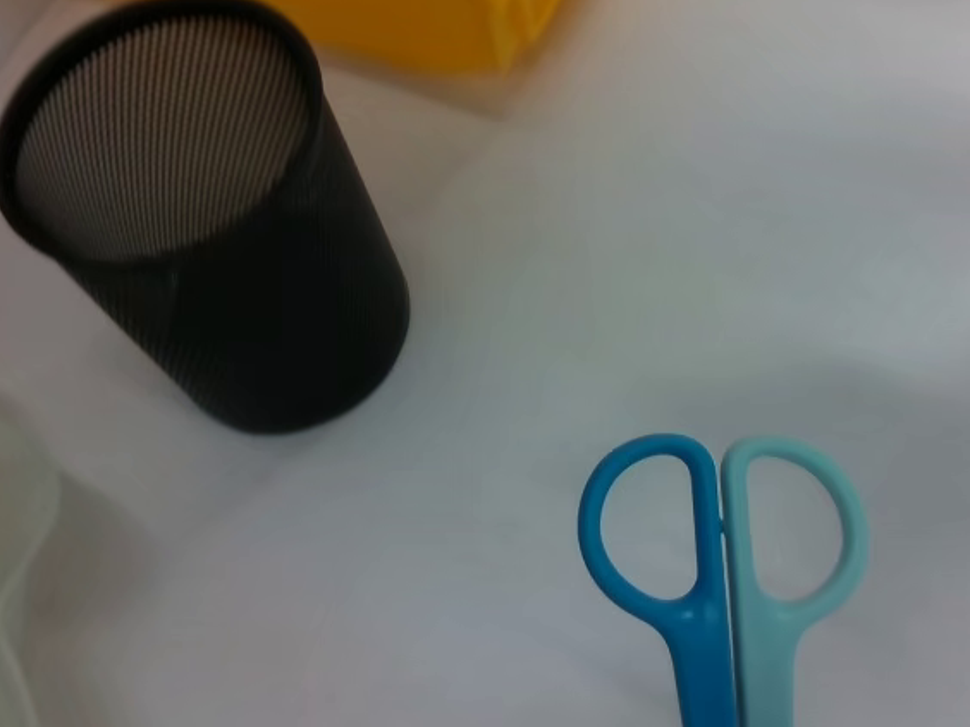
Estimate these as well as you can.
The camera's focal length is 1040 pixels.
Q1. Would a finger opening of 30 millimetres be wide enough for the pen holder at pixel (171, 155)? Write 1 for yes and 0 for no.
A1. 0

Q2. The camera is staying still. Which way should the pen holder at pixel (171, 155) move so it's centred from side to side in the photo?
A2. right

